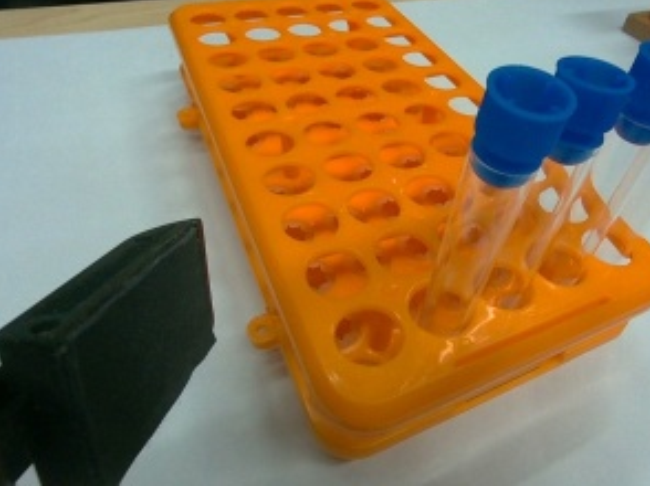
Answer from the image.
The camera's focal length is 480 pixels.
A gripper closing on the blue cap at 527,107 needs an opening of about 1.4 cm.
The orange rack at 332,111 lies at roughly 20.3 cm from the camera.
The maximum extent of the blue cap at 527,107 is roughly 2.2 cm.
